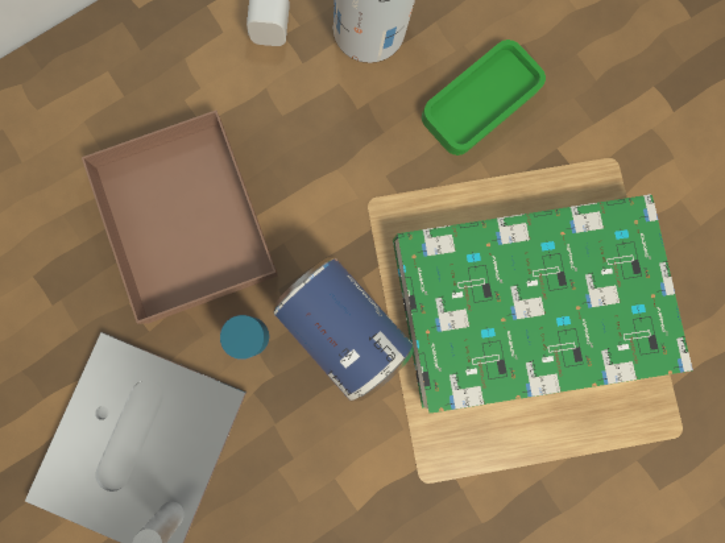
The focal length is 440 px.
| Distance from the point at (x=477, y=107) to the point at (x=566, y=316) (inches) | 9in |
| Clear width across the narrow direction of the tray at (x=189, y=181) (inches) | 5in |
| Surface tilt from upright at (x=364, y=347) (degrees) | 88° |
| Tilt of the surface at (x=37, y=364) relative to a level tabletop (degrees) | 0° |
